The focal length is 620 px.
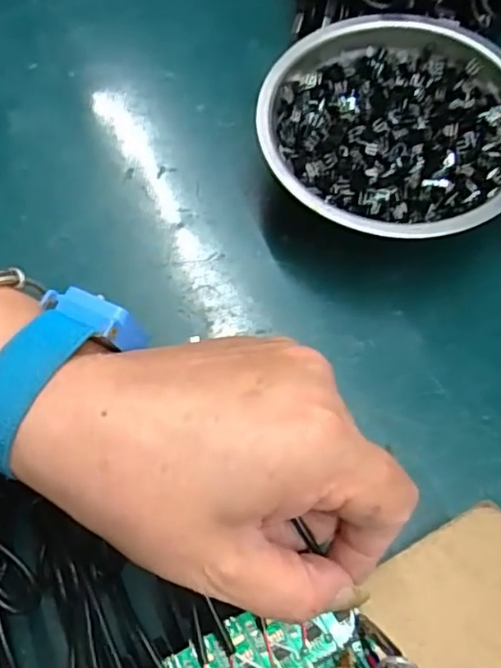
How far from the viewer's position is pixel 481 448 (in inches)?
10.86

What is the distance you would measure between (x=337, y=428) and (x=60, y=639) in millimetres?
154

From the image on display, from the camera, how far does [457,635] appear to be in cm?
20.8

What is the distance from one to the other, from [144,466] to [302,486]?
0.04 meters

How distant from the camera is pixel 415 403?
0.28 meters

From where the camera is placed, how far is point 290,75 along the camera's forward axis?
1.074ft

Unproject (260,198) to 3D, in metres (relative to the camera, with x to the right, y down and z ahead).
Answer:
(0.005, -0.070, 0.331)

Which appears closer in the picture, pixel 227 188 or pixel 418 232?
pixel 418 232

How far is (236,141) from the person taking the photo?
1.141 feet

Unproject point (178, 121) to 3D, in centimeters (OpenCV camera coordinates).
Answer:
(-4.1, -11.8, 35.6)

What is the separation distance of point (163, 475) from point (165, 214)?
0.642 feet

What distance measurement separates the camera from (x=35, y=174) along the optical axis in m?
0.34

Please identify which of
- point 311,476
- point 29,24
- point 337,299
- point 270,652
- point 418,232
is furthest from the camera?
point 29,24

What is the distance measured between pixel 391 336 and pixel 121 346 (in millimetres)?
147

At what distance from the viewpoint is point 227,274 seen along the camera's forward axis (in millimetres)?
312

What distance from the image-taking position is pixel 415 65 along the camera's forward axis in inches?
13.38

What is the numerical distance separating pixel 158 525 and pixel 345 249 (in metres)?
0.20

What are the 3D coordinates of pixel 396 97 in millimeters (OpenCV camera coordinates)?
(74, -121, 337)

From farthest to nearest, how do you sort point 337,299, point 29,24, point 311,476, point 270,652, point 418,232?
point 29,24 → point 337,299 → point 418,232 → point 270,652 → point 311,476

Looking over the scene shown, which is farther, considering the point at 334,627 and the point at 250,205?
the point at 250,205

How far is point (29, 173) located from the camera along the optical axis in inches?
13.31

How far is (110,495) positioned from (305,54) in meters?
0.26
